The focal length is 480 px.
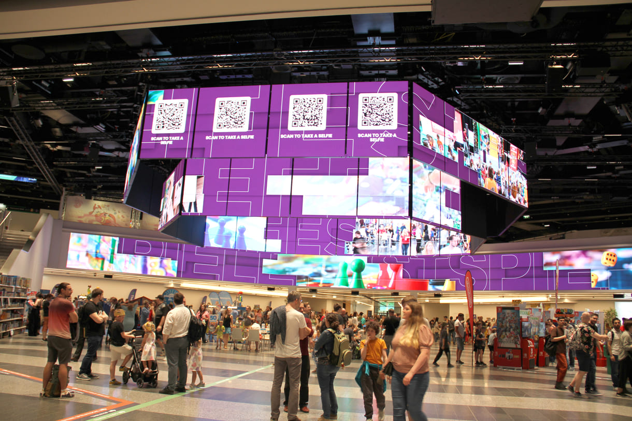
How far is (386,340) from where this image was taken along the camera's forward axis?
24.2ft

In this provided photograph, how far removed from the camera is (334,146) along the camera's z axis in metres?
12.1

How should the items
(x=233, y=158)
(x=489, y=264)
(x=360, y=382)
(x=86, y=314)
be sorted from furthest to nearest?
(x=489, y=264), (x=233, y=158), (x=86, y=314), (x=360, y=382)

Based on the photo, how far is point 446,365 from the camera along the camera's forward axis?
578 inches

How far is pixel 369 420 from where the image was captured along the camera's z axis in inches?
245

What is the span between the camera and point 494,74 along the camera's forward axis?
1317 cm

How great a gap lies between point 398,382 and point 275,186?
372 inches

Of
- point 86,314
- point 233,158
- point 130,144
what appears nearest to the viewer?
point 86,314

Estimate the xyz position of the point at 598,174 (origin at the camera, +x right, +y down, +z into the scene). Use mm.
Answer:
(11419, -1447, 19312)

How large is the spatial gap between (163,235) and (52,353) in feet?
62.7

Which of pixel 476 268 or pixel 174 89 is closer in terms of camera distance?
pixel 174 89

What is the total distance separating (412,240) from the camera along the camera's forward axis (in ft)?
70.6

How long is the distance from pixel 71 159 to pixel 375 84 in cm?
1487

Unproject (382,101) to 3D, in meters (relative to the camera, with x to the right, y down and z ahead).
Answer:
(1.70, -2.79, 12.19)

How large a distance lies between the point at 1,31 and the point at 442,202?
36.0ft

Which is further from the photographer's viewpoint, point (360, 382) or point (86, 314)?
point (86, 314)

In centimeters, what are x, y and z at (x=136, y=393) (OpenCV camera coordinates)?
(-269, 274, 714)

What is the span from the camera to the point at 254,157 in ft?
40.9

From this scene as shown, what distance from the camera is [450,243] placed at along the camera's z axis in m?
22.1

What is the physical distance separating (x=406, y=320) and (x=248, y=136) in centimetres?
872

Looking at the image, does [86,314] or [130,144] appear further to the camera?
[130,144]

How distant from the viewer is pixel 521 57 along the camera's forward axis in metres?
11.0

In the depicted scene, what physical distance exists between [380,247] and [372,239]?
578 mm
